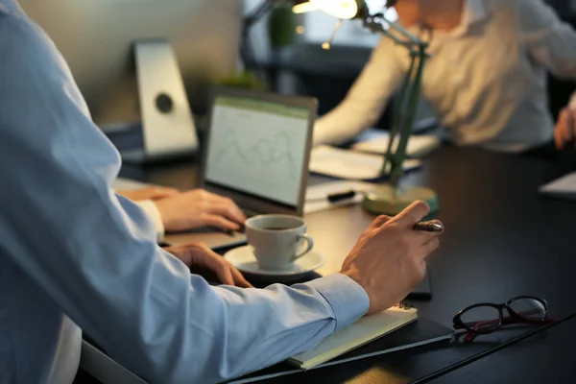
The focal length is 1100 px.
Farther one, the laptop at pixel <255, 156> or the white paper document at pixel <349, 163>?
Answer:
the white paper document
